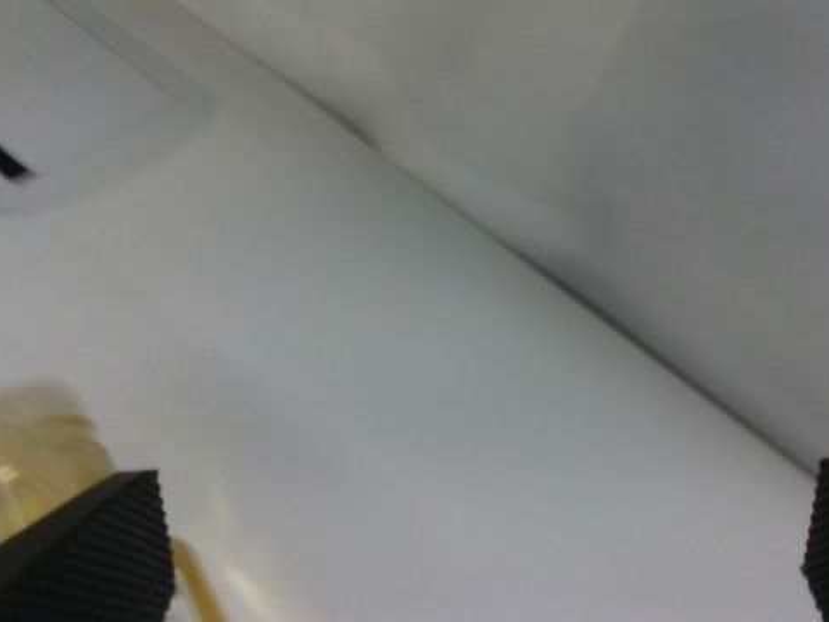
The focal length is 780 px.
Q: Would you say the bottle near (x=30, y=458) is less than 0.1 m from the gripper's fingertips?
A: No.
